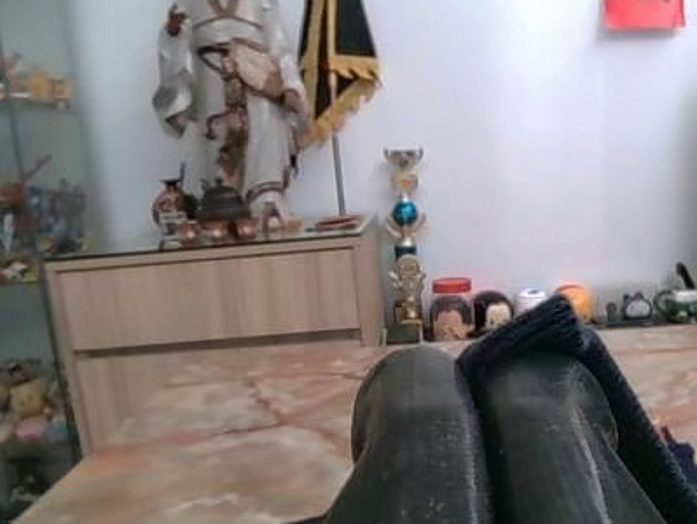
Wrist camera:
What distance separates the spot at pixel (512, 388) from the camera in meters?
0.08 metres
am i right that the spot at pixel (201, 121) is further from camera than the spot at pixel (245, 400)
yes
the spot at pixel (205, 89) further from lens than the spot at pixel (98, 283)
yes
How far back from the lens is the spot at pixel (262, 72) in meters?
1.55 metres
Estimate depth: the spot at pixel (648, 371). In meters, please.
0.87 metres
Not the pixel distance, the real one: how far is the spot at pixel (245, 400) from the spot at pixel (205, 89) in meters?
0.85 metres
